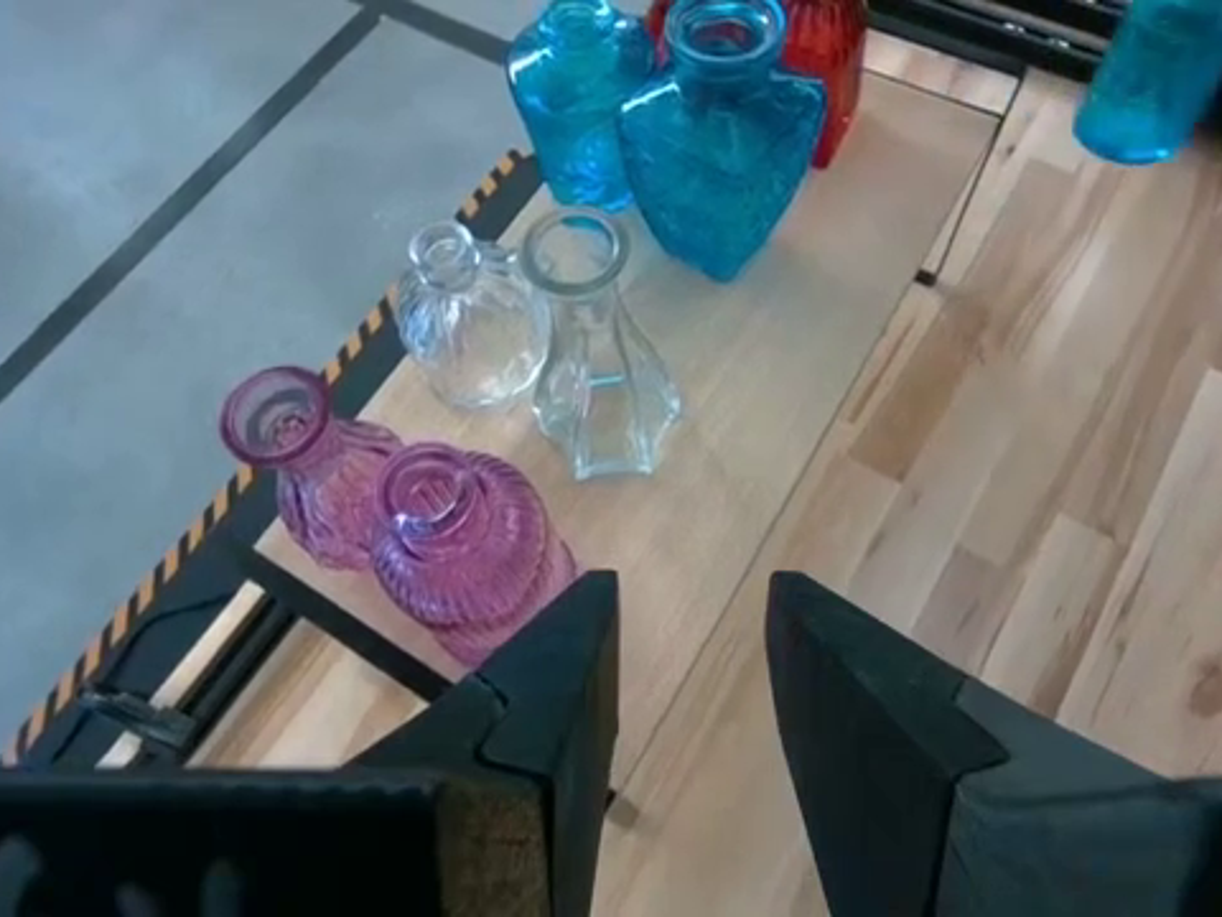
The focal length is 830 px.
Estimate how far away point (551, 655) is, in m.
0.078
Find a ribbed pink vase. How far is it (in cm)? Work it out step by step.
Pixel: (474, 559)
Edges: (397, 603), (523, 477)
Span in the image = sqrt((523 - 397)^2 + (603 - 477)^2) = 178 px
Physical span ≈ 5.7 cm
Distance from the camera = focal length * physical span / span in the image = 830 * 5.7 / 178 = 26.6 cm
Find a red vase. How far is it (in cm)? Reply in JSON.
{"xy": [823, 49], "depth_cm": 38.0}
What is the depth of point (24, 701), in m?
1.356
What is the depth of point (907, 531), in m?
0.503
